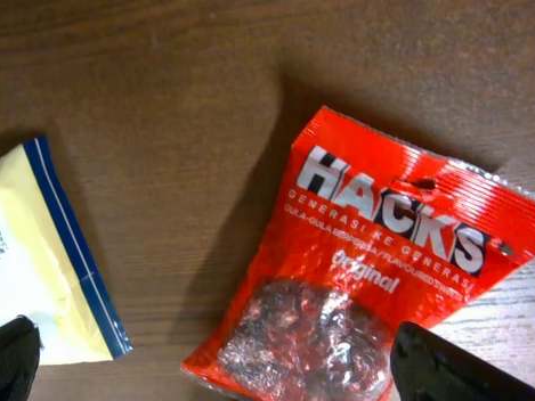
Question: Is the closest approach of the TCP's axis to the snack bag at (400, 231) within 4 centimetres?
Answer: nope

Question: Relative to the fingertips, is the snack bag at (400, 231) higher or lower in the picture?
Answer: higher

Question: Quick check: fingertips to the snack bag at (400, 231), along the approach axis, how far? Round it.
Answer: 7 centimetres

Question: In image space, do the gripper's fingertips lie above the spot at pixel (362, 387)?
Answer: yep

